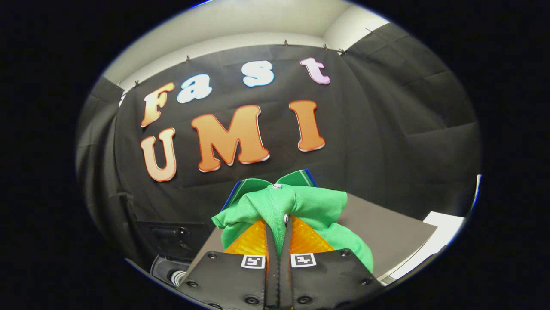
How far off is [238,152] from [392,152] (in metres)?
0.988

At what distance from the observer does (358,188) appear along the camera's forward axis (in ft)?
2.444

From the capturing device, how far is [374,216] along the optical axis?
0.705 feet

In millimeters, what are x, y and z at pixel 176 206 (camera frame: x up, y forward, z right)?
(-303, 611, -584)

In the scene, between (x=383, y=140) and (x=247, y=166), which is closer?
(x=247, y=166)

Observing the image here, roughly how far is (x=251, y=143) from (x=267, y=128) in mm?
117

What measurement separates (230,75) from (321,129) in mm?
666

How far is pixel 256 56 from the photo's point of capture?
70.7 centimetres

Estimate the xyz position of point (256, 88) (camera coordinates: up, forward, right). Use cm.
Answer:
(46.6, 68.6, -12.2)

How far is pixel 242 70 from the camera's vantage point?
689 millimetres

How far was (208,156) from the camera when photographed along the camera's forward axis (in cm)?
62.5

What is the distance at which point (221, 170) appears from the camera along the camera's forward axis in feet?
2.096

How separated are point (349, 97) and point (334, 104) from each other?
16.3 cm

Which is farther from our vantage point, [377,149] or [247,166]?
[377,149]

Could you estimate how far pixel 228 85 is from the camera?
0.672 meters

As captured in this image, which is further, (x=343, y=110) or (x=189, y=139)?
(x=343, y=110)

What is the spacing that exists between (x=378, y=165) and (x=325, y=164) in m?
0.411

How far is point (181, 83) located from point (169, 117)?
30.6 cm

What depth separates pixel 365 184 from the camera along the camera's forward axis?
2.466 feet

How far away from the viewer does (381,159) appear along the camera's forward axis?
770 millimetres

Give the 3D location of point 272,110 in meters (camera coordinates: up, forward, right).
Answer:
(0.296, 0.683, -0.031)
